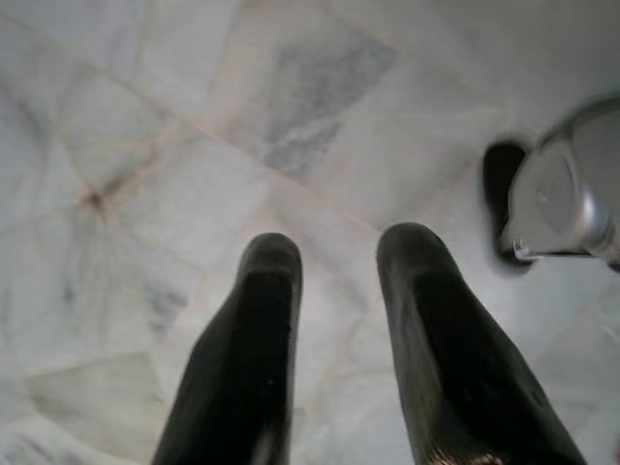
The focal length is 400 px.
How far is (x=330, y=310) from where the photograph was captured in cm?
67.3

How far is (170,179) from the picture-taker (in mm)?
690

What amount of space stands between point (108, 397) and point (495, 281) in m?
0.809

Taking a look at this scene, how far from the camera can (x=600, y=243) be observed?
233 millimetres

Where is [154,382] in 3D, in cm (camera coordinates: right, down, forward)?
(-32.4, 30.8, 80.4)

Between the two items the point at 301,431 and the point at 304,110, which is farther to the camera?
the point at 301,431

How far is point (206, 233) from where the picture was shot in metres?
0.695

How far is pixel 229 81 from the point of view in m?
0.637

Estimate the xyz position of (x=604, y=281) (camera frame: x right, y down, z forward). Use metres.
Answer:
(0.426, 0.073, 0.573)

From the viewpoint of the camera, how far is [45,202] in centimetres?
78.6

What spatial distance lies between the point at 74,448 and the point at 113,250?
0.498 m

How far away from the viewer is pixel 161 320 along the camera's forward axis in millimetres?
761

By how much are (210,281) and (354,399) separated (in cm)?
33.1

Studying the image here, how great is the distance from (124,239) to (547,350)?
752mm

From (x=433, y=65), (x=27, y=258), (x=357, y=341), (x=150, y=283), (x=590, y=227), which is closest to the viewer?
(x=590, y=227)

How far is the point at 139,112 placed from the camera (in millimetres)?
685

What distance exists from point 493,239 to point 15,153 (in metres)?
0.914

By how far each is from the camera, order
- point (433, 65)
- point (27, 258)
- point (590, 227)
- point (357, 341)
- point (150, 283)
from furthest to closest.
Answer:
point (27, 258)
point (150, 283)
point (357, 341)
point (433, 65)
point (590, 227)

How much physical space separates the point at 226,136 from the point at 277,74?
0.130 m

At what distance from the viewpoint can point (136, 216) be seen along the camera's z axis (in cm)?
72.3

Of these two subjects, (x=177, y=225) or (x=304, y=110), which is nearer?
(x=304, y=110)

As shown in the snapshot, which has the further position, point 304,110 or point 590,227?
point 304,110

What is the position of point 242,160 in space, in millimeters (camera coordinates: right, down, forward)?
(-116, -119, 655)
